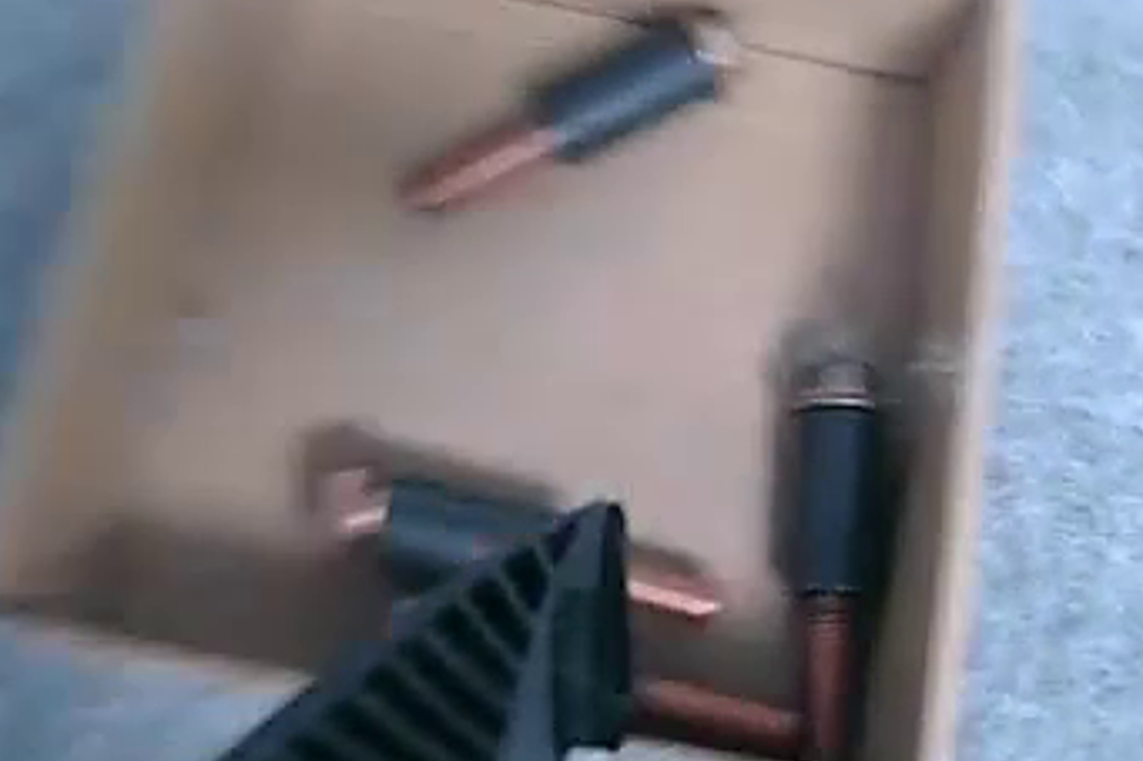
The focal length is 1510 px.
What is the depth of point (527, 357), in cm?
29.4
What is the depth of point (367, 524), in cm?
26.6
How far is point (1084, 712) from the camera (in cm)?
28.6
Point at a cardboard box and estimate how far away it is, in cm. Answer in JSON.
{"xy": [574, 333], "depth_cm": 29.7}
